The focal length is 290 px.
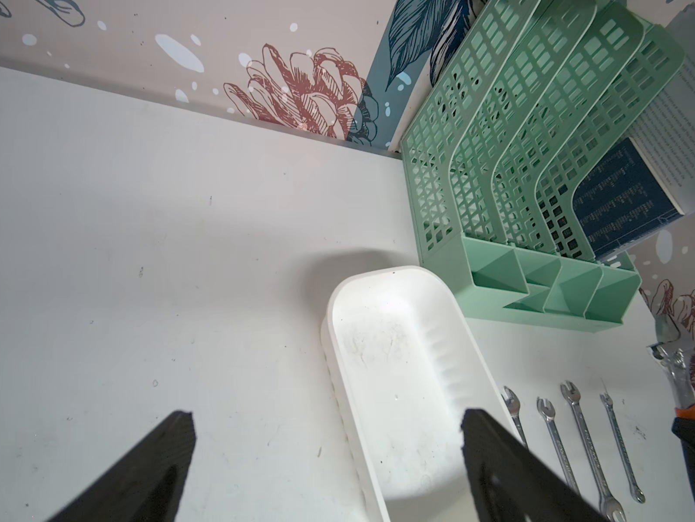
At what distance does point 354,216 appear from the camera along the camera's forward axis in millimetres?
448

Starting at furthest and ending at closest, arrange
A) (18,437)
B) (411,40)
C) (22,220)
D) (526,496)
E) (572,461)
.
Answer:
1. (411,40)
2. (572,461)
3. (22,220)
4. (18,437)
5. (526,496)

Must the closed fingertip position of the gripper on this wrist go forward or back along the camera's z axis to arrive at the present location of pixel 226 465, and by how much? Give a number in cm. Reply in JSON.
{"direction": "forward", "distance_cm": 16.5}

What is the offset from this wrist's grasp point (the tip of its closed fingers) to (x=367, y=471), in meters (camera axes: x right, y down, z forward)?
(0.022, 0.115, 0.152)

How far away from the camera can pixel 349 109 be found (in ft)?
1.69

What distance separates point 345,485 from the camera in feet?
0.95

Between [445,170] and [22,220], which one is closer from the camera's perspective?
[22,220]

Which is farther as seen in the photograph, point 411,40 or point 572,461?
point 411,40

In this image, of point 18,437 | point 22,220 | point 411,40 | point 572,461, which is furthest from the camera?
point 411,40

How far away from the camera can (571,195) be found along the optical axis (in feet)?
1.66

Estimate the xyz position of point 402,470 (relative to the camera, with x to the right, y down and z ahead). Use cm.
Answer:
(5.6, 20.2, 31.2)

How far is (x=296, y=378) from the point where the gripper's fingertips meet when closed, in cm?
23.5

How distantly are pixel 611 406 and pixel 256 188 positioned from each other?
0.60m

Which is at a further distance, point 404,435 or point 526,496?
point 404,435

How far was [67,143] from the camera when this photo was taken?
1.106ft

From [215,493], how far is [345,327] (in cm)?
19.3

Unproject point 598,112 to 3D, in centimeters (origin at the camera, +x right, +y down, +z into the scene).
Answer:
(39.0, -21.8, 47.8)

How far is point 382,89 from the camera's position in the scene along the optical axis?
497mm

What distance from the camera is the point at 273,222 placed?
39.3 centimetres

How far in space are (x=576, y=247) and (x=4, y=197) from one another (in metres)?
0.75

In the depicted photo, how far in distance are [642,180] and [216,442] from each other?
592 mm

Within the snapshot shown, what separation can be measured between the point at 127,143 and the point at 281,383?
351mm

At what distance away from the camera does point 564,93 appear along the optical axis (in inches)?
17.67

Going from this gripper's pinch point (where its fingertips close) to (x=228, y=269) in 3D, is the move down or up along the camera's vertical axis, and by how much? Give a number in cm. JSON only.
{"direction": "up", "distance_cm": 3.9}

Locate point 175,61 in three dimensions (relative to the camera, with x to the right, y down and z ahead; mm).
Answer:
(-257, -278, 415)

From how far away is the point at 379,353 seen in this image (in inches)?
14.23

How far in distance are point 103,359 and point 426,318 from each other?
1.139ft
